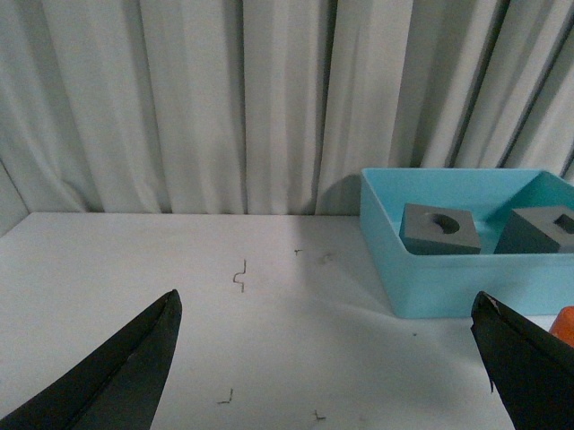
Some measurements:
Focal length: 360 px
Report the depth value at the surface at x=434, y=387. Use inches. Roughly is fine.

Roughly 14 inches.

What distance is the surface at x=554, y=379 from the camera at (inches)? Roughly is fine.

The surface at x=554, y=379 sits about 3 inches away.

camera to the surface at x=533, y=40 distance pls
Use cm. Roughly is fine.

Close to 47 centimetres.

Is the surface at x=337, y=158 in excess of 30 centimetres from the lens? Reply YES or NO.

YES

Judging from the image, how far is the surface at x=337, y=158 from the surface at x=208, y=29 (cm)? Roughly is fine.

The distance is about 26 centimetres.

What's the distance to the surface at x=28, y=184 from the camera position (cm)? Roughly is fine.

The camera is 61 centimetres from the surface at x=28, y=184.

